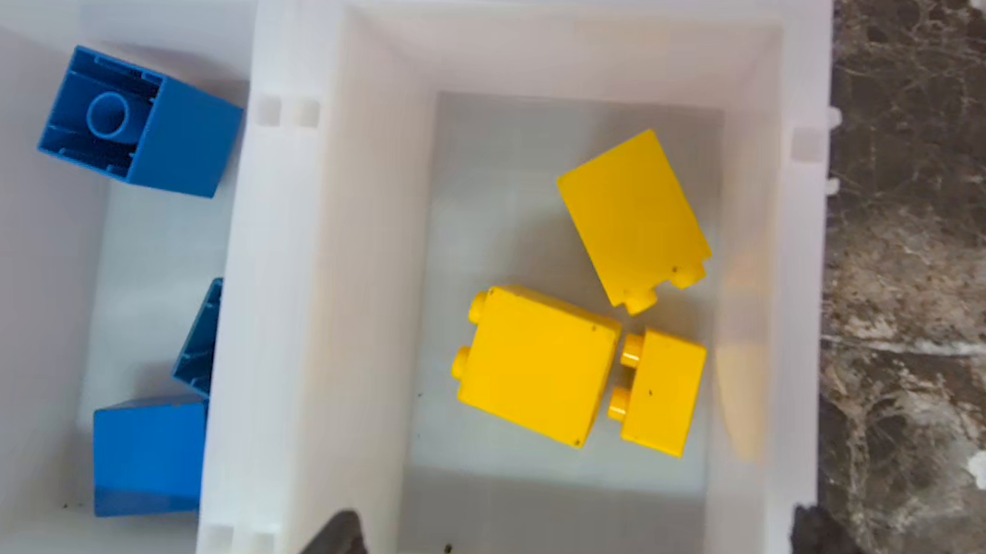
Sweeping the yellow lego @ (637, 226) away from the blue lego @ (145, 433) means moving it which way in the image, left or right?
(A) left
(B) right

B

To put the blue brick @ (195, 360) on the opposite side of the yellow lego @ (637, 226) in the camera's view, should it be moved right or left?
(A) right
(B) left

A

Scanning the photo from left to right, which object comes up first: the yellow brick @ (656, 406) or the blue brick @ (195, 360)?
(A) the yellow brick
(B) the blue brick

B

Would turning the camera to the right make the blue lego @ (145, 433) drift toward the edge of the frame?
(A) no
(B) yes

B

Does the yellow brick @ (656, 406) appear somewhere other than right of the photo's centre?
(A) no
(B) yes

A

